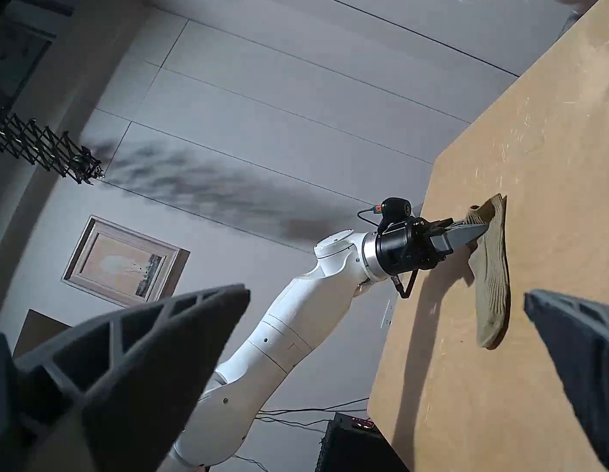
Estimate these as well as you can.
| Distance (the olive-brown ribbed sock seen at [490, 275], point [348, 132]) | 229.0cm |
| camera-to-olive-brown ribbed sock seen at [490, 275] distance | 49.9cm |
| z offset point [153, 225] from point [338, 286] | 187.0cm |
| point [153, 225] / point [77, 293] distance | 54.5cm |
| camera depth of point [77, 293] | 244.0cm |
